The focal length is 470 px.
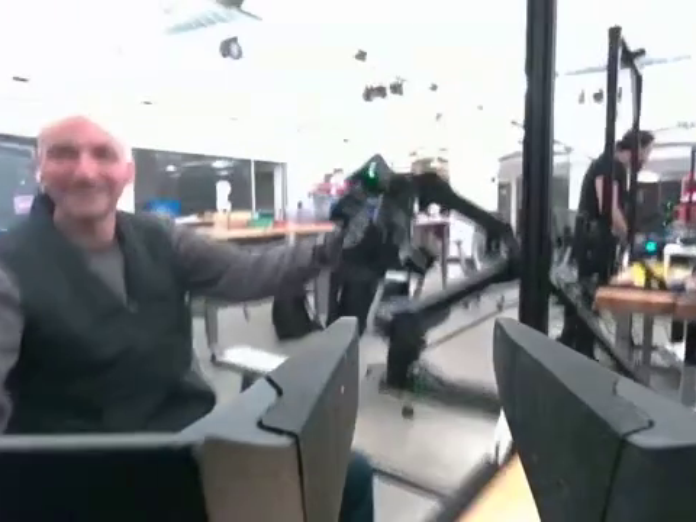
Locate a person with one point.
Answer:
(86, 290)

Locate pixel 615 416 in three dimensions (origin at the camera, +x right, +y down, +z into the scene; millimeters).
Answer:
(36, 21, 59)

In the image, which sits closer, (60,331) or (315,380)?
(315,380)

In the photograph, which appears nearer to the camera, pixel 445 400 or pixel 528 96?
pixel 528 96

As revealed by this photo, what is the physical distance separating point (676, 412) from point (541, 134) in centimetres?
65.6

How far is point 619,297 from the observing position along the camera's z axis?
1.705 metres

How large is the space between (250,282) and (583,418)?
0.881 meters

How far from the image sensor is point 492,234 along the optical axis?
87.7 cm

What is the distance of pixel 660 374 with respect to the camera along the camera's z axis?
2.486 meters

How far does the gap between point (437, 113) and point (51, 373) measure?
4833 mm

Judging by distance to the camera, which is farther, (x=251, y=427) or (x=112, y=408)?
(x=112, y=408)

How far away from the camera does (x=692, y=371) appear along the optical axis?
8.192 ft

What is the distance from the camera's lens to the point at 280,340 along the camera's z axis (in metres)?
4.131

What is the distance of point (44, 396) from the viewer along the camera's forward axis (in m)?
0.740

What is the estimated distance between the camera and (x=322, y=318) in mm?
4191

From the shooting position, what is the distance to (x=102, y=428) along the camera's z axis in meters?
0.767

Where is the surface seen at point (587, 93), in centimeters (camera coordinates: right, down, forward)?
(239.7, -167.3, 448.3)

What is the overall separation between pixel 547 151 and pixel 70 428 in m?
0.821
